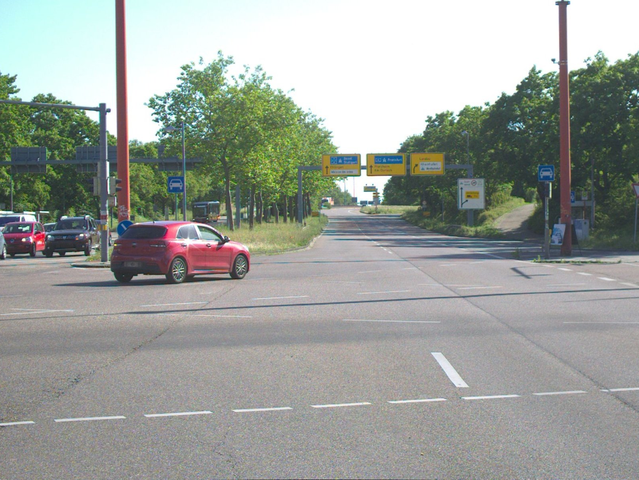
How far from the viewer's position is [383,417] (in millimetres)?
10897

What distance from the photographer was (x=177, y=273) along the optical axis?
31.3 metres

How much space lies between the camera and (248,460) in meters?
9.01

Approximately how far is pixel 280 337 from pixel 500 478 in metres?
9.51

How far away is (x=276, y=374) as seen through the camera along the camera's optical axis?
13.5m

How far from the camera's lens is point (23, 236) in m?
57.0

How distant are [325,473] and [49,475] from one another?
169 cm

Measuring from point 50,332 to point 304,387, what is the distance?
21.9 feet

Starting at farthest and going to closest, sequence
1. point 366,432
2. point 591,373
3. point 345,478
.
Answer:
1. point 591,373
2. point 366,432
3. point 345,478

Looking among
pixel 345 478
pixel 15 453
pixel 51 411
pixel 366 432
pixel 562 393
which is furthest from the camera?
pixel 562 393

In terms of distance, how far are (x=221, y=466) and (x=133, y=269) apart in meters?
22.7

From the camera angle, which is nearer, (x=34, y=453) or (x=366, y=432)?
(x=34, y=453)

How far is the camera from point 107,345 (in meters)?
16.5

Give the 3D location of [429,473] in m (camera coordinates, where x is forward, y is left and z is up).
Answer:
(8.42, -0.68, -1.42)

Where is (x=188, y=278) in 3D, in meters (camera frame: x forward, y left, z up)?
(33.48, 3.20, -0.94)

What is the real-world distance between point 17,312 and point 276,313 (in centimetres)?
413

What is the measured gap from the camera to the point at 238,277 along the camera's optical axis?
33380 mm

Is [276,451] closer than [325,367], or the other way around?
[276,451]

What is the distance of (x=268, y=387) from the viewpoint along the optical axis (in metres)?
12.6

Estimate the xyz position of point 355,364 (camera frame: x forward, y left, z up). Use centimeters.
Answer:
(1438, -38, -130)

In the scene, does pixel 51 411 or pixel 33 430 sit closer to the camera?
pixel 33 430

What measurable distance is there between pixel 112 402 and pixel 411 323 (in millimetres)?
8870

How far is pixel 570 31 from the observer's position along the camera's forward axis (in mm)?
54671
